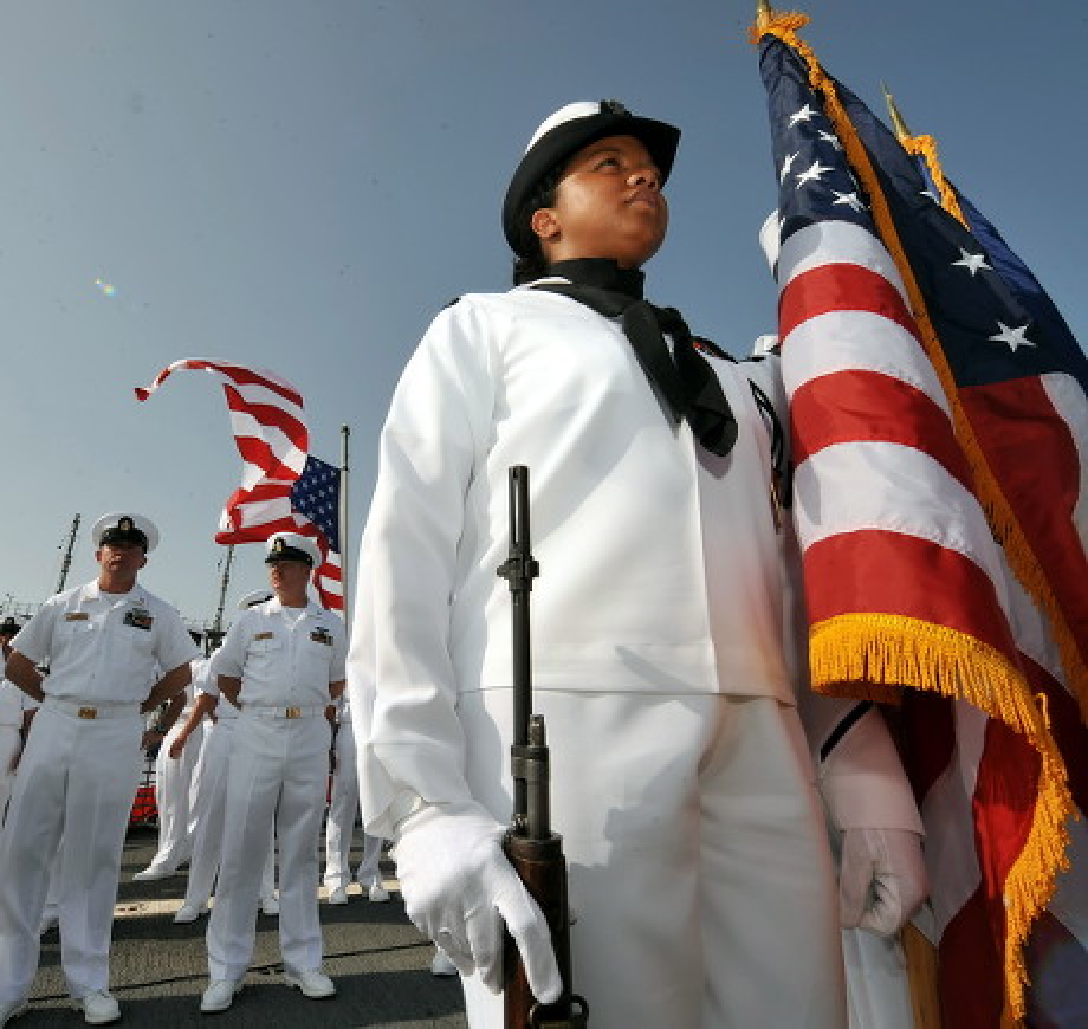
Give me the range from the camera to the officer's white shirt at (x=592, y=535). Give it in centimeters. I'd estimate 129.4cm.
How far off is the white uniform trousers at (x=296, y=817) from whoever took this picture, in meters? Looks like 3.704m.
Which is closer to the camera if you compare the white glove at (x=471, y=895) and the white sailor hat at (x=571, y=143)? The white glove is nearer.
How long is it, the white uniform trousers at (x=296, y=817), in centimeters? Probably 84.8cm.
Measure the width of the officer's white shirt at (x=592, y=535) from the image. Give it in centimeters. 58.3cm, roughly.
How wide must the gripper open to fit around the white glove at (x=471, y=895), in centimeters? Approximately 10.9cm.
